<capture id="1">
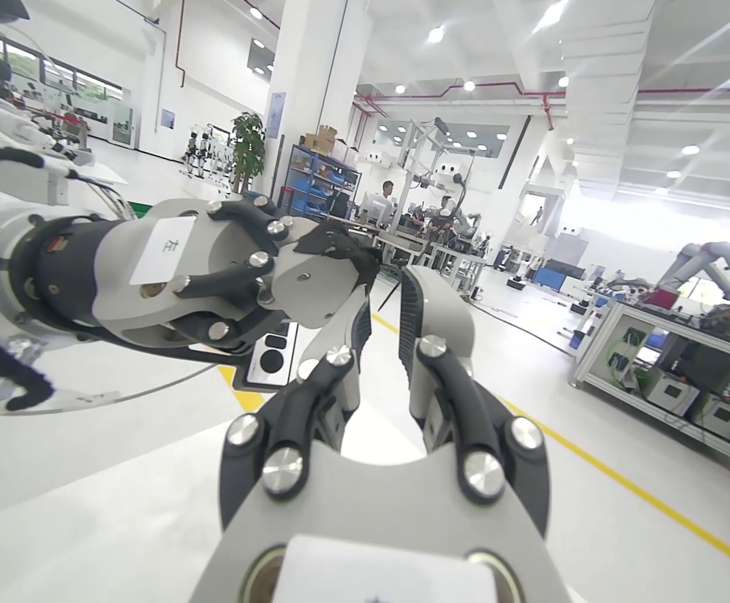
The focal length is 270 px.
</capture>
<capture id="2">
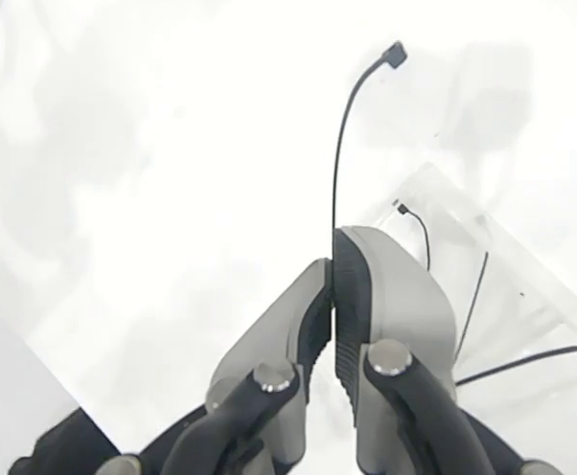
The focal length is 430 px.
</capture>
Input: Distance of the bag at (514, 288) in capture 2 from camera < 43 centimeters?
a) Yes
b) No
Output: a)
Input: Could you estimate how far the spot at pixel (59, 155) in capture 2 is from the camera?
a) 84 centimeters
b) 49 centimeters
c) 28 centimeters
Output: c)
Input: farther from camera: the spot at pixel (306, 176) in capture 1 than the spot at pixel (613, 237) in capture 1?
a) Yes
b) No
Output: b)
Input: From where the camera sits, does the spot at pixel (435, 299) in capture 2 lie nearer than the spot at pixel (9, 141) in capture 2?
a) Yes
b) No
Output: a)
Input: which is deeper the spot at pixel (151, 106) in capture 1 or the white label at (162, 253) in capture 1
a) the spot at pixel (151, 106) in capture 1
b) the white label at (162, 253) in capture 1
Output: a)
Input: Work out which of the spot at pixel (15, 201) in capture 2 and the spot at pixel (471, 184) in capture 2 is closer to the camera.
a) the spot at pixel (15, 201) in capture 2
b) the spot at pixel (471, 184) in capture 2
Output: b)
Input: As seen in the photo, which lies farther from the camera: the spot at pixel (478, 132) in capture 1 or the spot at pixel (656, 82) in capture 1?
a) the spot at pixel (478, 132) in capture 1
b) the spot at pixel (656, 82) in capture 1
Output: a)
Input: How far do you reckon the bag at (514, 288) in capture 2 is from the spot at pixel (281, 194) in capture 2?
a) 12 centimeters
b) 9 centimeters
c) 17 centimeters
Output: a)
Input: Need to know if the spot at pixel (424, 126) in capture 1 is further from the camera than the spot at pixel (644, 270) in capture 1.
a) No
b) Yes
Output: a)
